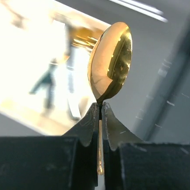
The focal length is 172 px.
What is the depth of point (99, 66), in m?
0.122
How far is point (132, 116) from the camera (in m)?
0.365
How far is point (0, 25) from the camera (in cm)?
39.4
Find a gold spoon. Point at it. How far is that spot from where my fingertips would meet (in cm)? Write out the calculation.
Where the fingertips would meet: pixel (100, 107), depth ≈ 14.9 cm
Gold spoon: pixel (110, 60), depth ≈ 12.1 cm
Forward = object depth − fingertip depth = 12.1 − 14.9 = -2.8 cm
Right of the fingertips ≈ 0.7 cm
Down from the fingertips ≈ -3.6 cm
Total distance = √(forward² + right² + down²) = √((-2.8)² + 0.7² + (-3.6)²) = 4.6 cm
